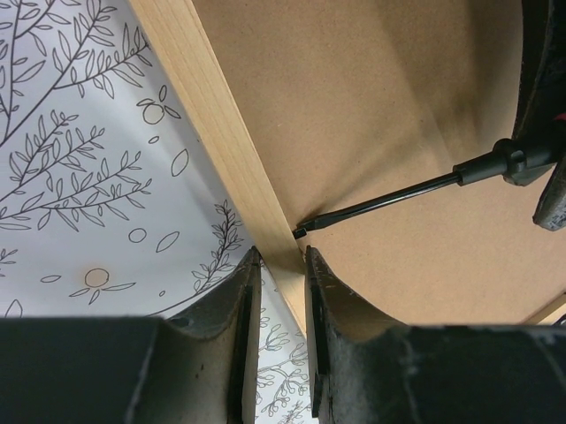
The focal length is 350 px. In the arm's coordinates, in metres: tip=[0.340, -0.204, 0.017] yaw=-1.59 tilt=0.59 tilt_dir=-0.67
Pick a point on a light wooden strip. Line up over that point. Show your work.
Light wooden strip: at (172, 24)
Where the gripper would land: (283, 258)
Gap right in the image ≈ -0.036 m
Gap up in the image ≈ 0.087 m
Image right, in the arm's axes = (cos(yaw), sin(yaw)) = (cos(-1.59), sin(-1.59)) = (-0.019, -1.000)
Image up, in the arm's axes = (-sin(yaw), cos(yaw)) = (1.000, -0.019)
Move = gap right * image right + gap up * image up = -0.036 * (-0.019, -1.000) + 0.087 * (1.000, -0.019) = (0.088, 0.034) m
New position = tip + move = (0.340, -0.204) + (0.088, 0.034) = (0.428, -0.170) m
Length of the move = sqrt(0.088^2 + 0.034^2) = 0.094 m
Lined up before moving (within 0.02 m)? 0.094 >= 0.02, so no
